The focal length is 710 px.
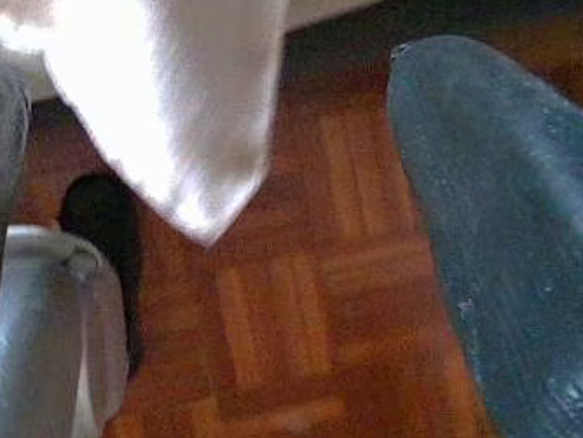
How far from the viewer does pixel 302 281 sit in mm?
711

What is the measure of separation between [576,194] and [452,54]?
3.0 centimetres

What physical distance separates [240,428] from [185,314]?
0.437ft

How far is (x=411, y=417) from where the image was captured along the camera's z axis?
74.9 cm

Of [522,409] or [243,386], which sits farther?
[243,386]

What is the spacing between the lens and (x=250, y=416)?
2.381ft

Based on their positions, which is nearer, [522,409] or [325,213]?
[522,409]

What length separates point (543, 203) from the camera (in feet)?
0.215

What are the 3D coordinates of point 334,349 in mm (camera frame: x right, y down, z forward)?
(42, 133, 726)

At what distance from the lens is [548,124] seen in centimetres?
7.1

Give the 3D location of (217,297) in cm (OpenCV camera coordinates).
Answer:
(-7.6, 7.9, 70.2)

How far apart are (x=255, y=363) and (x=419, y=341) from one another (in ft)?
0.556

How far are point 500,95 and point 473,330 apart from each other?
0.026 metres

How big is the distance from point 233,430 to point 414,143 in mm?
677

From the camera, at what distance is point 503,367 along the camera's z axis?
0.240 feet

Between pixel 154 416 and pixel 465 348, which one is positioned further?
pixel 154 416

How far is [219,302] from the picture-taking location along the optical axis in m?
0.703

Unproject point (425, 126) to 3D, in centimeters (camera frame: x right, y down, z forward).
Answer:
(1.7, -1.2, 8.9)

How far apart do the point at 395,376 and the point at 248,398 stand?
0.502 ft

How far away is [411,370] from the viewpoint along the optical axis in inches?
29.12

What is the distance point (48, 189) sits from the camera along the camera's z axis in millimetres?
644
